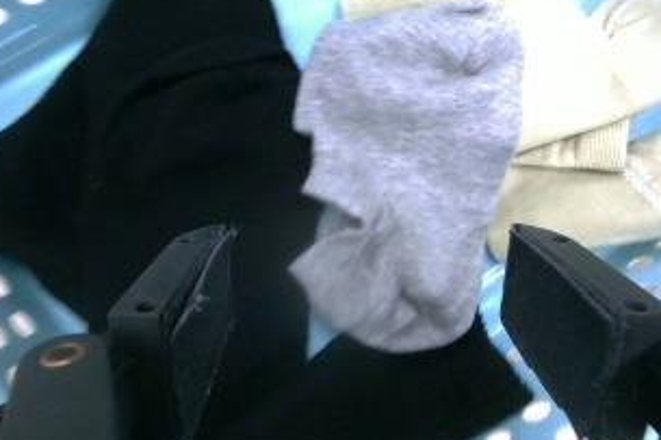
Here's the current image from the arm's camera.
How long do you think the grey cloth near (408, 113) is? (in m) Looks like 0.119 meters.
